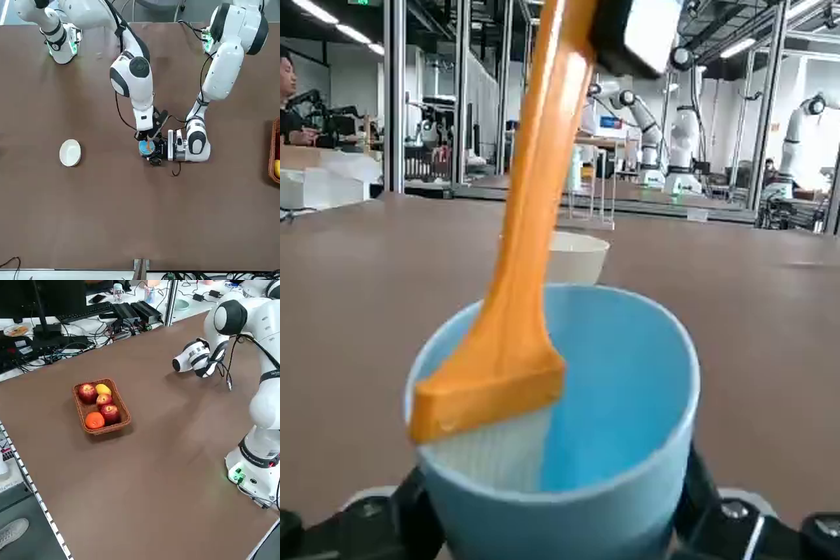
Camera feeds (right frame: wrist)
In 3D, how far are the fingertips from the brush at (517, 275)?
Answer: Approximately 7.7cm.
